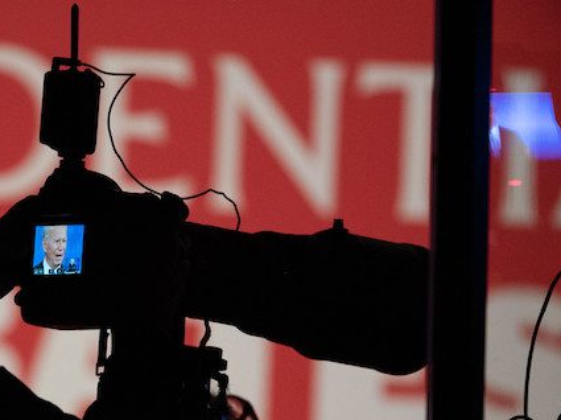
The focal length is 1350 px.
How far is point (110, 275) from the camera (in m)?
1.22
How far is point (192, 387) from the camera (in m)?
1.21
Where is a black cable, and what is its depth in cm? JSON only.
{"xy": [526, 415], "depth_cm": 143.2}
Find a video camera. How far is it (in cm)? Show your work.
Location: (214, 263)
Endpoints: (40, 196), (424, 338)
Size in pixels = √((424 - 40)² + (338 - 196)²) = 409 px
True size ≈ 39.1 cm
Distance from the camera = focal length × true size / size in pixels = 1350 × 39.1 / 409 = 129.1 cm
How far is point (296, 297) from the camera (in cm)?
129.4
